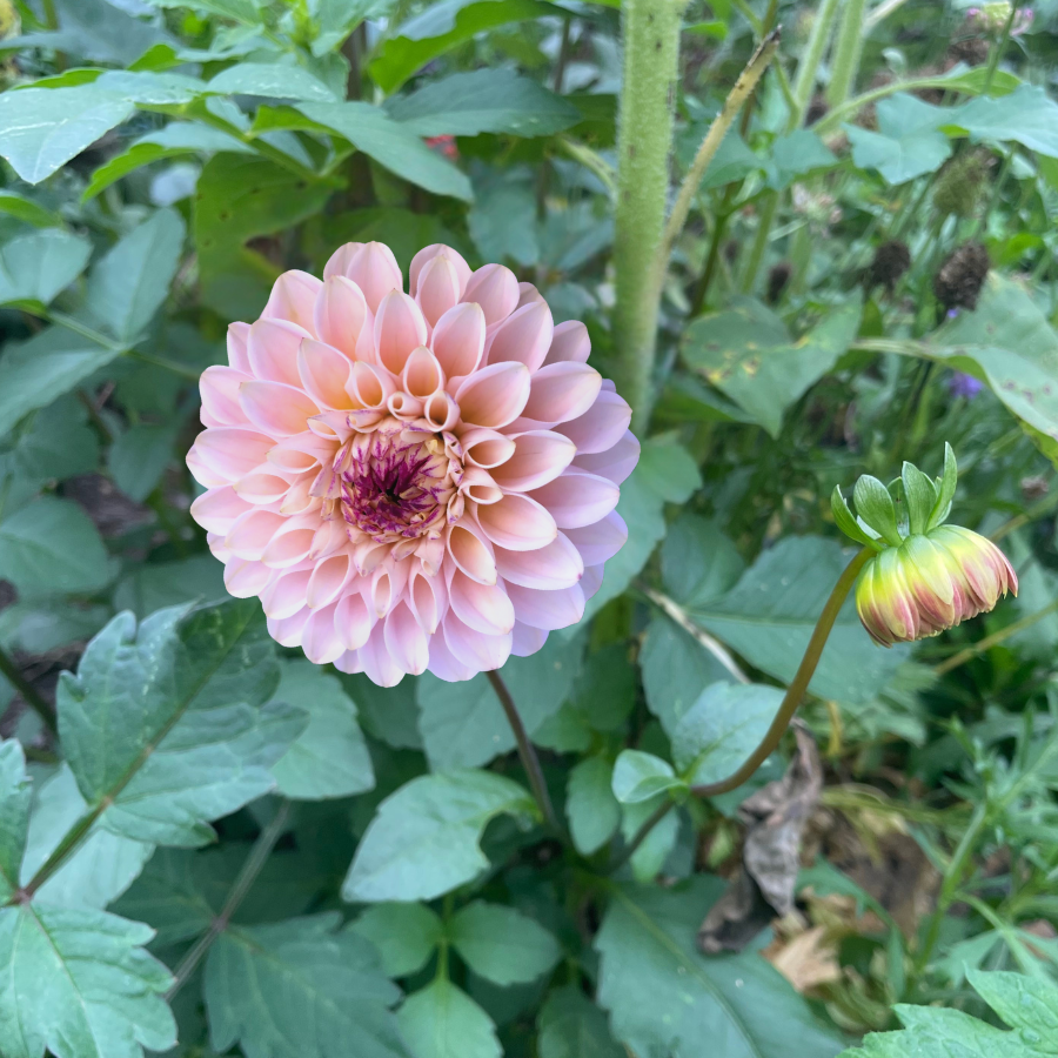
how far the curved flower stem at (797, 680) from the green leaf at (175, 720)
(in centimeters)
15.1 centimeters or so.
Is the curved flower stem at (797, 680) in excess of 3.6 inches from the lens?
Yes.
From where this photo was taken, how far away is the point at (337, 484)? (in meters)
I'd estimate 0.210 meters.
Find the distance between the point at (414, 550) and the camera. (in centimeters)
Its depth is about 21.0 centimeters.
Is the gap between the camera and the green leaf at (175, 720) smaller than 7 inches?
No.
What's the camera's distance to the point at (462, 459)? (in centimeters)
Roughly 21.1 centimeters from the viewpoint.
